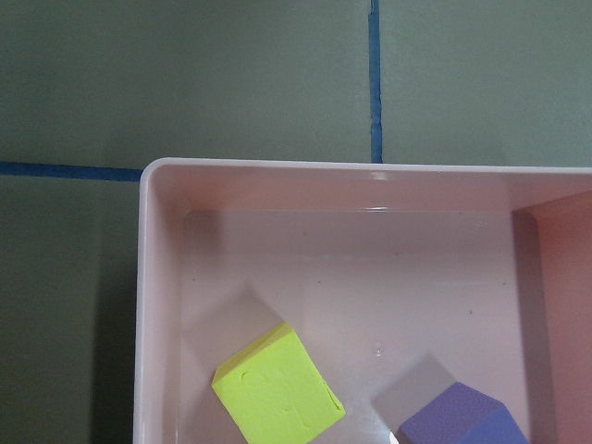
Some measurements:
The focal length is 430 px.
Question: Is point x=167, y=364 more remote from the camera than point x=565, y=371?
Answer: nope

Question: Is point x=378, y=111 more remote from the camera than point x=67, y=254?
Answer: yep

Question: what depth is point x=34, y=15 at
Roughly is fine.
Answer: Somewhere near 34 centimetres.

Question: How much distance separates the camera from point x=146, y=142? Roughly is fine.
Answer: That's 34 centimetres.

